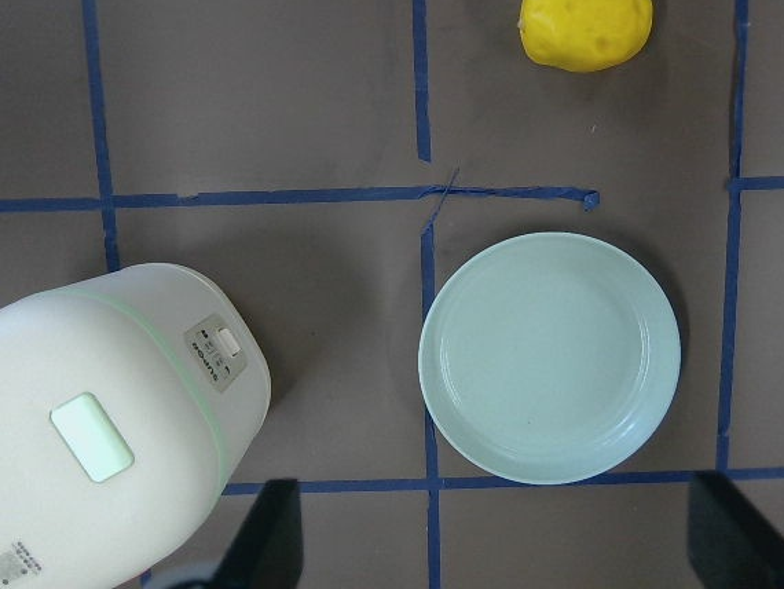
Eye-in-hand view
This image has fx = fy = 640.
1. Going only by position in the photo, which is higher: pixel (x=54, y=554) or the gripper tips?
the gripper tips
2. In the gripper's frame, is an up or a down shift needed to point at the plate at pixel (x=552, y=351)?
down
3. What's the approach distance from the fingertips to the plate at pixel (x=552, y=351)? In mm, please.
339
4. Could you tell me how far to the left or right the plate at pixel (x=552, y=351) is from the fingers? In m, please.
0.073 right
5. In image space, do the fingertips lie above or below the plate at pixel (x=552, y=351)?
below
